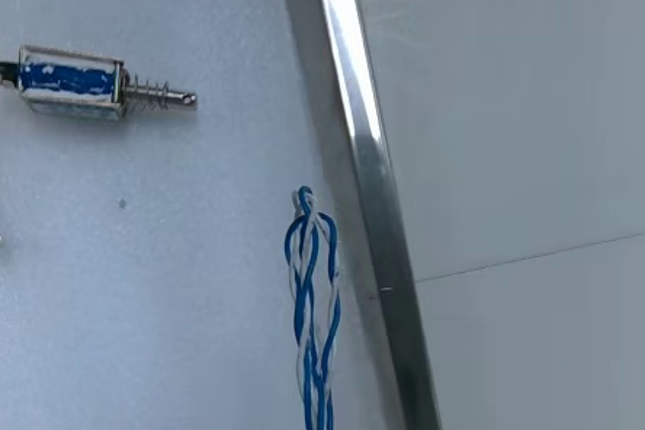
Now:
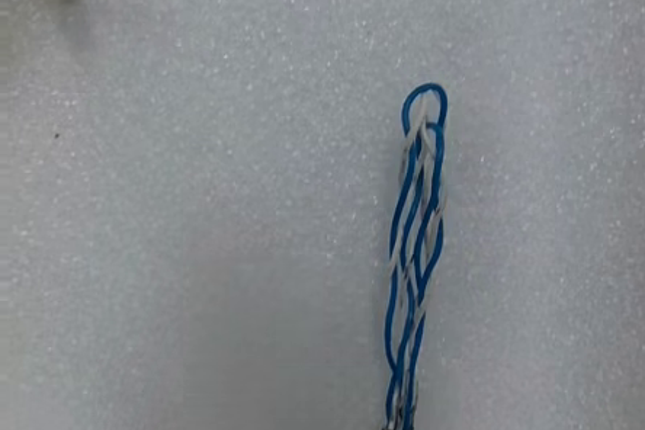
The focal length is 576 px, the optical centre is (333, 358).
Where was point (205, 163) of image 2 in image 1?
[72, 314]
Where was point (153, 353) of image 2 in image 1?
[47, 414]
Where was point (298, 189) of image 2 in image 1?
[122, 324]
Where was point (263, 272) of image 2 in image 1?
[106, 366]
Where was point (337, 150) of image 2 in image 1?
[140, 304]
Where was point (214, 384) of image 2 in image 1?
[82, 429]
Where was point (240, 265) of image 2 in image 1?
[93, 363]
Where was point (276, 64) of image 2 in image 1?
[106, 266]
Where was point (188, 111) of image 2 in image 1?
[62, 289]
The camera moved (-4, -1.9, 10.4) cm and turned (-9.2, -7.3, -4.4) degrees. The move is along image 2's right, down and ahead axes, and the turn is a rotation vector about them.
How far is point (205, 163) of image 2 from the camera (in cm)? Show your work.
In image 1: (72, 314)
Lens distortion: small
Without the rotation = (72, 314) rotated by (9.2, 7.3, 4.4) degrees = (158, 206)
Disparity in x = 158 - 205 = -47 px
Pixels from centre = 158 - 333 = -175 px
Depth = (focal length · move right - pixels from centre · move ahead) / disparity = (576 · (-4) - (-175) · 10.4) / (-47) = (-2304 - (-1820)) / (-47) = -484 / (-47) = 10.3 cm
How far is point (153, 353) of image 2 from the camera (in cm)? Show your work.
In image 1: (47, 414)
Lens distortion: small
Without the rotation = (47, 414) rotated by (9.2, 7.3, 4.4) degrees = (134, 303)
Disparity in y = 303 - 353 = -50 px
Pixels from centre = 303 - 358 = -55 px
Depth = (focal length · move down - pixels from centre · move ahead) / disparity = (576 · (-1.9) - (-55) · 10.4) / (-50) = (-1094.4 - (-572)) / (-50) = -522.4 / (-50) = 10.4 cm
